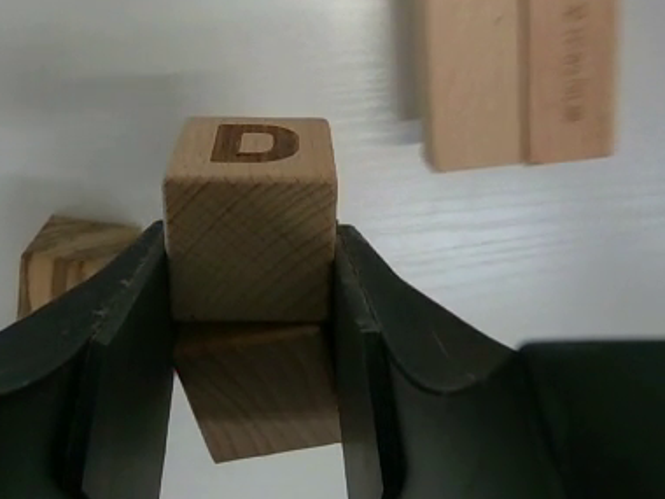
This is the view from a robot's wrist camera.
- How long do you think the light-tan wood block @ 249,191 is? Measure in metres.
- I'd put the light-tan wood block @ 249,191 at 0.040 m.
- What's the minimum gripper opening that fits around the light-tan wood block @ 249,191? Measure in metres.
- It measures about 0.029 m.
- How far does the light-tan wood block @ 249,191 lie from the point of view of this shot? Measure in metres.
- I'd estimate 0.115 m.
